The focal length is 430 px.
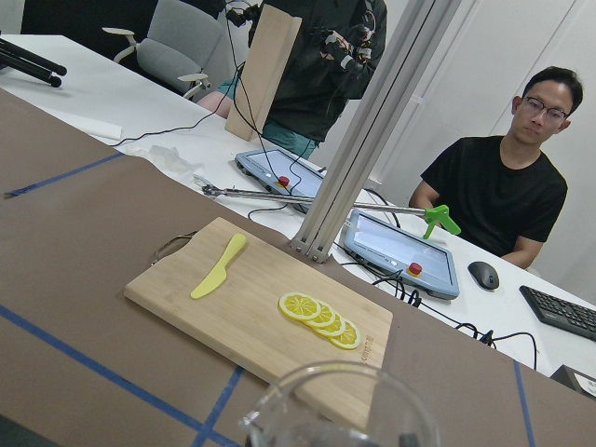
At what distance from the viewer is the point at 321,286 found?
2.211ft

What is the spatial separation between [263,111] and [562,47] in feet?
5.581

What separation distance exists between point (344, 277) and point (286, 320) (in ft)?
0.617

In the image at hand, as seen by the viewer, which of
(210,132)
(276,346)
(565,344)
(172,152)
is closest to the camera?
(276,346)

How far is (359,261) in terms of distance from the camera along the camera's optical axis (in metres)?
1.015

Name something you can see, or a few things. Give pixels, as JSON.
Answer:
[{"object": "glass cup", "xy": [339, 411]}]

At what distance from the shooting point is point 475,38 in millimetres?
2231

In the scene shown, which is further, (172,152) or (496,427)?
(172,152)

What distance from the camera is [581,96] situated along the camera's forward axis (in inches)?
57.09

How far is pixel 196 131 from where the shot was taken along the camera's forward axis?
1297 mm

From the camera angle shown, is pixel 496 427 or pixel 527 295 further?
pixel 527 295

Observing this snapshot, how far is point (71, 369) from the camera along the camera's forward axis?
428mm

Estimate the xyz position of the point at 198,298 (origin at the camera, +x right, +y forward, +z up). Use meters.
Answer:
(-0.128, 0.550, -0.098)

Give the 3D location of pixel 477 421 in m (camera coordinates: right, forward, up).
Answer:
(0.243, 0.586, -0.272)

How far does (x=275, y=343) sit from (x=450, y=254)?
0.782m

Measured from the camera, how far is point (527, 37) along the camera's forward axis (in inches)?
85.14

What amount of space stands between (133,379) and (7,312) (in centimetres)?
15.2

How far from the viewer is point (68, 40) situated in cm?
152.7
